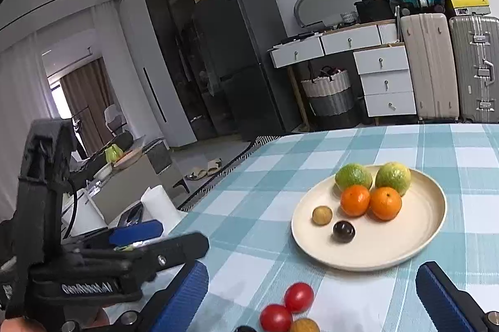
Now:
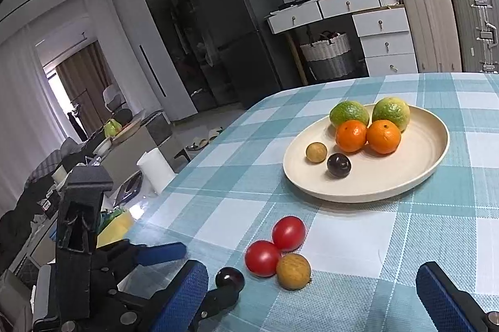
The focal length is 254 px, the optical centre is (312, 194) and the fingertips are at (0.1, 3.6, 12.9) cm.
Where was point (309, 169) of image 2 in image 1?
[315, 231]
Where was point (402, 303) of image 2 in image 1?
out of view
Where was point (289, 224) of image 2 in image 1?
[299, 290]
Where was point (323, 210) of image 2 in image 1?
[329, 274]
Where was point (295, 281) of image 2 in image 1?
out of view
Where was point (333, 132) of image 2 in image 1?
[338, 194]
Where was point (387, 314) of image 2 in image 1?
out of view
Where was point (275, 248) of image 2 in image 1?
[287, 310]
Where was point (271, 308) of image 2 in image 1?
out of view
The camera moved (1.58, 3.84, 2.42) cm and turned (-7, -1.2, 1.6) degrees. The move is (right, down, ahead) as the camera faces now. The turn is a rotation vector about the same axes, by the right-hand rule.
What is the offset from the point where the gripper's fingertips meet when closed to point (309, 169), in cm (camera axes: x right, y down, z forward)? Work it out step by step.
Same point in image 1: (315, 231)
Lens distortion: small
With the camera's turn undone = (315, 231) rotated by (7, 1.2, -1.6) degrees = (321, 200)
Parallax in y = 200 - 169 = 31 px
Pixels from centre = 200 - 194 = 6 px
Depth = (focal length * move down - pixels from centre * move ahead) / parallax = (254 * 3.84 - 6 * 2.42) / 31 = (975.36 - 14.52) / 31 = 960.84 / 31 = 31.0 cm
Right of the camera ≈ -0.4 cm
Down from the camera ≈ -3.2 cm
Offset = (right, down, depth) - fingertips = (-0.4, -3.2, 31.0) - (0.1, 3.6, 12.9) = (-0.5, -6.8, 18.1) cm
Between the fingers? no
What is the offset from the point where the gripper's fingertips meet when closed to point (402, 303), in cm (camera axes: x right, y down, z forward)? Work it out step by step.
Same point in image 1: out of view, so can't triangulate
Depth ≈ 16.0 cm
Right of the camera ≈ 6.4 cm
Down from the camera ≈ 7.7 cm
Offset = (right, down, depth) - fingertips = (6.4, 7.7, 16.0) - (0.1, 3.6, 12.9) = (6.3, 4.1, 3.1) cm
Between the fingers? no
